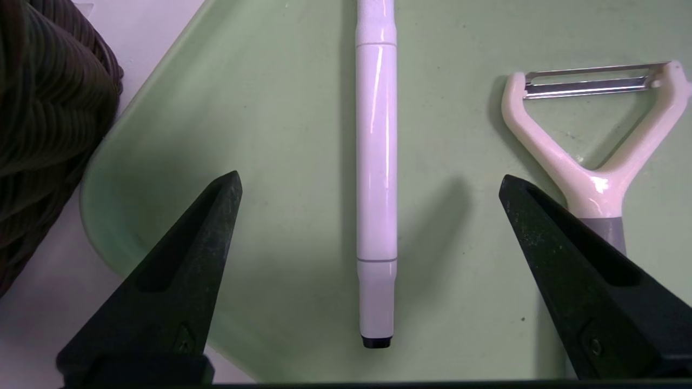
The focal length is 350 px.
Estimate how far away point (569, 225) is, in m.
0.092
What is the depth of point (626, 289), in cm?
7.3
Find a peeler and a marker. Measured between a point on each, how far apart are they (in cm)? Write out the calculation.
Peeler: at (589, 134), depth ≈ 14.1 cm
Marker: at (377, 178), depth ≈ 13.2 cm
Gap in the image plane ≈ 9.0 cm
Depth gap = 14.1 - 13.2 = 0.9 cm
Total distance = sqrt(gap in the image plane^2 + depth gap^2) = sqrt(9.0^2 + 0.9^2) = 9.0 cm
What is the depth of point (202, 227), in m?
0.091
